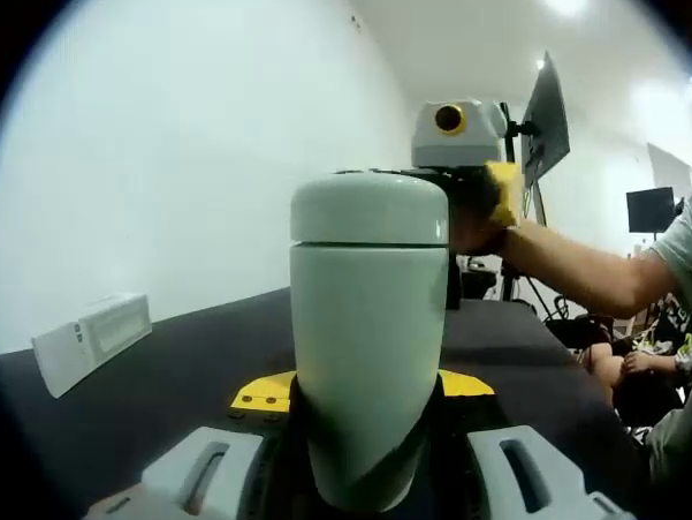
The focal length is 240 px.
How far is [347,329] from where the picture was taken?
0.229 feet

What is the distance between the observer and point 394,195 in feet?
0.215

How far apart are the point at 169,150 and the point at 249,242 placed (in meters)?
0.313

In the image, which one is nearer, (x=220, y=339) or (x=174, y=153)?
(x=220, y=339)

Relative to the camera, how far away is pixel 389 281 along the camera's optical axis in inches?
2.66

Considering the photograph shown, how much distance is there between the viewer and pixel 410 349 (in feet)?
0.235

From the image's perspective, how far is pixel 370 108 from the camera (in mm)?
1257

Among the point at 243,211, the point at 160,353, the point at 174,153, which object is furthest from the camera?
the point at 243,211

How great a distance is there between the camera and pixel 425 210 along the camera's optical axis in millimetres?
69

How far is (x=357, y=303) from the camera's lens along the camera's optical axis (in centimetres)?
6.8

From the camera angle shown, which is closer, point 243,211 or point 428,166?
point 428,166

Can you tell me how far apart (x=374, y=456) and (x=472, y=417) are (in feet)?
0.140

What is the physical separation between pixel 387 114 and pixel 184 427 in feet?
6.270

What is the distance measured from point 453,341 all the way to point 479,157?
0.265 metres

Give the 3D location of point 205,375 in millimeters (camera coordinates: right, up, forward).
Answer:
(-157, -124, 213)

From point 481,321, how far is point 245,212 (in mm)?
591

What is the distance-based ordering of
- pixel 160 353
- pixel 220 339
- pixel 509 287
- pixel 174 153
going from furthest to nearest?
pixel 509 287 → pixel 174 153 → pixel 220 339 → pixel 160 353

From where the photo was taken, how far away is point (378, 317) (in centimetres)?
6.8

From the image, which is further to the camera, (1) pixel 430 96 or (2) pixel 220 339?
(1) pixel 430 96

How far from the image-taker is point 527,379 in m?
0.184

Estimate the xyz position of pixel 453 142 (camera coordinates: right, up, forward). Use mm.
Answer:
(82, 92, 160)

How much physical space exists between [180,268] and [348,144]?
2.972ft

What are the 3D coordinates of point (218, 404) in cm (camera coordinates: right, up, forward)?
(-11.8, -12.8, 16.9)
